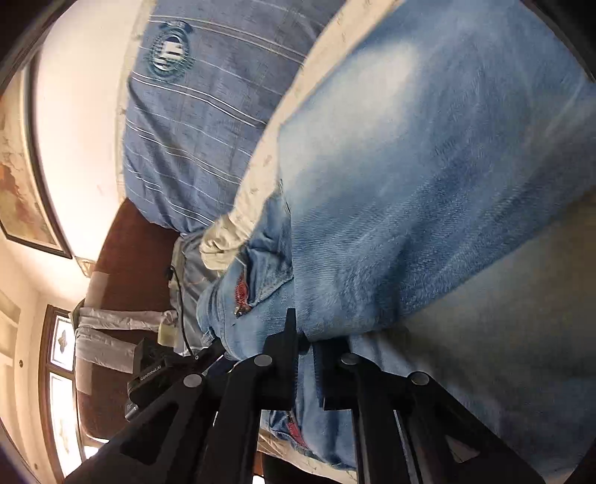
which of the dark wooden headboard at (x=126, y=260) and the surface at (x=251, y=101) does the camera see from farther away
=> The dark wooden headboard at (x=126, y=260), I'd say.
Which of these two is further from the camera: the surface at (x=268, y=105), the surface at (x=202, y=152)?
=> The surface at (x=202, y=152) is farther.
depth from camera for the surface at (x=211, y=122)
=> Approximately 40.9 centimetres.
If I drew a straight line from the dark wooden headboard at (x=126, y=260) to the surface at (x=268, y=105), how long would it be?
=> Just about 68.8 centimetres.
